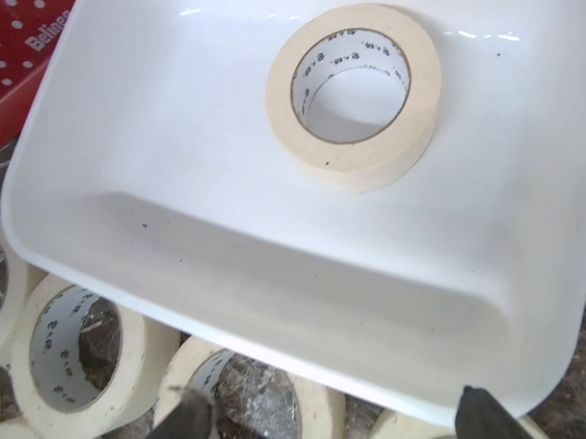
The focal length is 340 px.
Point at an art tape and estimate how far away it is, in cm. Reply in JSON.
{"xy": [351, 171], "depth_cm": 20.8}
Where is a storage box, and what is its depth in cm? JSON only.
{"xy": [221, 282], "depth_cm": 25.2}
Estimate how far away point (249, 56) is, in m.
0.288
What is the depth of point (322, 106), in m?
0.264
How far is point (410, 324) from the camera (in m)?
0.219
